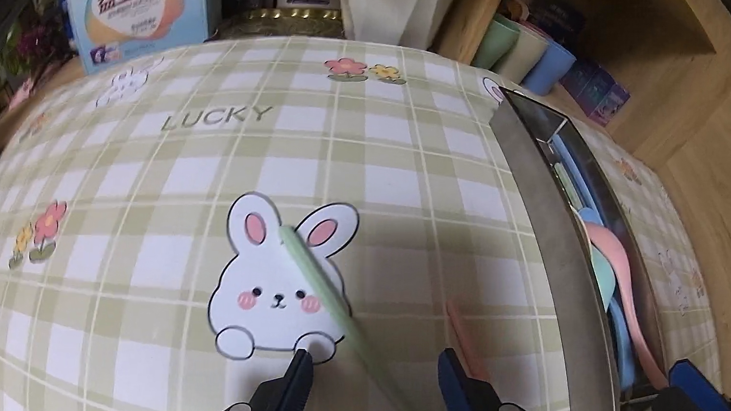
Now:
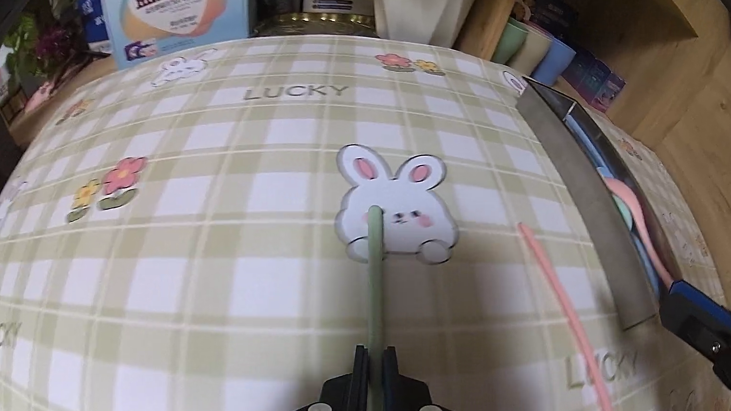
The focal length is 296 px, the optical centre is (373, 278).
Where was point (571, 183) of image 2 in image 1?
[542, 233]
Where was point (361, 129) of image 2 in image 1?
[267, 168]
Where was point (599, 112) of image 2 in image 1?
[598, 126]
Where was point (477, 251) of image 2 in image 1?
[374, 346]
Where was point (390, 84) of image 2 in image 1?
[326, 100]
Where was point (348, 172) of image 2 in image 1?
[232, 235]
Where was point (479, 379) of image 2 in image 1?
out of view
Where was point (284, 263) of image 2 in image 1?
[155, 351]
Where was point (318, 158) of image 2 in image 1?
[208, 215]
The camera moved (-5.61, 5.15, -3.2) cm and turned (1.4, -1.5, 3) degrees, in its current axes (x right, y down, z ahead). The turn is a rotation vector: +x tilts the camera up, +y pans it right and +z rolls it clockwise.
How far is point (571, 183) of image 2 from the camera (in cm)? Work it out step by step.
Match in image 1: (542, 233)
Lens distortion: too large to triangulate
Depth by eye ≈ 21.4 cm
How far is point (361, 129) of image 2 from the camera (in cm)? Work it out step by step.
Match in image 1: (267, 168)
Lens distortion: too large to triangulate
Depth by eye ≈ 20.3 cm
